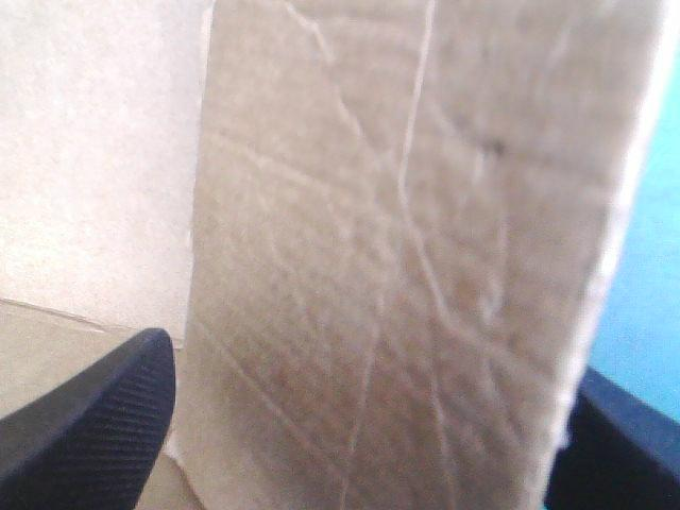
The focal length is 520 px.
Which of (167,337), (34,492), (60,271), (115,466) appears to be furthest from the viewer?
(60,271)

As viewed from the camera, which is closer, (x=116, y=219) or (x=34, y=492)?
(x=34, y=492)

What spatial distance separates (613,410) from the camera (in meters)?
0.087

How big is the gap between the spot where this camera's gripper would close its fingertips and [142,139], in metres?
0.114

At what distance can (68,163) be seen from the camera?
194 millimetres

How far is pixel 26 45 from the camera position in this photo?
0.607 ft

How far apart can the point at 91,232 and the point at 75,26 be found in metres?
0.073

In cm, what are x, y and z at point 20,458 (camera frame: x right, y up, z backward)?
(-4.2, -3.0, -6.9)

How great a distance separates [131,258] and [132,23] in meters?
0.083

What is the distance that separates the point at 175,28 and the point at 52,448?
0.452 ft

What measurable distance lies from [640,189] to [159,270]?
0.164 m

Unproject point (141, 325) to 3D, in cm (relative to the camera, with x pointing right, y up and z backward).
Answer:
(-7.7, -3.7, -20.7)

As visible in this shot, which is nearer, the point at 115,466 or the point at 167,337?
the point at 115,466

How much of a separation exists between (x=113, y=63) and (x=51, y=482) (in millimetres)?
145

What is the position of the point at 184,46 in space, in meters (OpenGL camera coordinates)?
(-0.050, 0.060, -0.172)

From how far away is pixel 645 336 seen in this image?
0.542 feet

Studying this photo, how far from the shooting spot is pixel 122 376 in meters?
0.096

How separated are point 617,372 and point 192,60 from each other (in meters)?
0.171

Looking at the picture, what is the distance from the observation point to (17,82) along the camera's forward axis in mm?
190

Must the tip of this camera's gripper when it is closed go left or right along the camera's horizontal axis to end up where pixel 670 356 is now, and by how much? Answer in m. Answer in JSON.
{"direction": "right", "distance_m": 0.102}

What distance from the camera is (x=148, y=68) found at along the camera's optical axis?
177 millimetres

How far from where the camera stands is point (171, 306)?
0.202 metres

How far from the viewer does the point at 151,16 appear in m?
0.172

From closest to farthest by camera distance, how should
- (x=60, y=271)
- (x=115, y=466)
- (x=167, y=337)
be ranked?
(x=115, y=466) < (x=167, y=337) < (x=60, y=271)

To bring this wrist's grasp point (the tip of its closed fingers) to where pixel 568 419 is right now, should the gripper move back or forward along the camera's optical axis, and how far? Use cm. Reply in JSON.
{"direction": "back", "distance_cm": 2.6}

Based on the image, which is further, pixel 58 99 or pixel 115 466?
pixel 58 99

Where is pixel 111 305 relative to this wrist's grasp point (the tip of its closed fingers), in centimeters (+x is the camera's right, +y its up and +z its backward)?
(-9.1, 0.3, -8.5)
